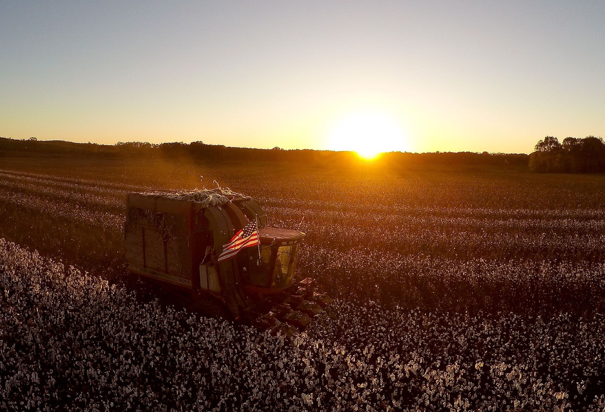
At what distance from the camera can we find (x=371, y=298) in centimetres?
958

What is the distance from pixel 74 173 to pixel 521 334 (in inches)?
2037

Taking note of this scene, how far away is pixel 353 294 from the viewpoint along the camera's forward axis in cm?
968

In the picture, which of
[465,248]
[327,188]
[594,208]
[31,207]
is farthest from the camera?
[327,188]

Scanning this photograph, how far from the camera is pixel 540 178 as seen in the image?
56.9 metres

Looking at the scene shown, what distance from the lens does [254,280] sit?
8.23 metres

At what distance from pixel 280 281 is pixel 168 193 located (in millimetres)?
3212

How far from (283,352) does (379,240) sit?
9.14 metres

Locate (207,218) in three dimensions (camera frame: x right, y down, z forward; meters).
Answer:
(-1.81, 0.24, 7.82)

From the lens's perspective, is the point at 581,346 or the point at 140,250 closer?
the point at 581,346

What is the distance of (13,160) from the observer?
78.2 m

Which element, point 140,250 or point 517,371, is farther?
point 140,250

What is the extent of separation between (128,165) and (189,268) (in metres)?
67.2

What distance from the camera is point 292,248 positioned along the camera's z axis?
334 inches

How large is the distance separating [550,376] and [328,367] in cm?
352

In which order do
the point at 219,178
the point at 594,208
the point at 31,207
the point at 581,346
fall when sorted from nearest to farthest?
the point at 581,346 → the point at 31,207 → the point at 594,208 → the point at 219,178

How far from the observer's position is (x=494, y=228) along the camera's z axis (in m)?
18.4

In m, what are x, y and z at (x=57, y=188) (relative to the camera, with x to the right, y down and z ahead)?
(-18.06, -1.30, 30.23)

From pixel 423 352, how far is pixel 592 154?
88890 millimetres

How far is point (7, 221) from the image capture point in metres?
17.1

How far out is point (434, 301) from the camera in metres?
9.41

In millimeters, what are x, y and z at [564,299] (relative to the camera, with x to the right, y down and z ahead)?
(6129, 2192, 9704)

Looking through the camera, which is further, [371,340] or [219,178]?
[219,178]
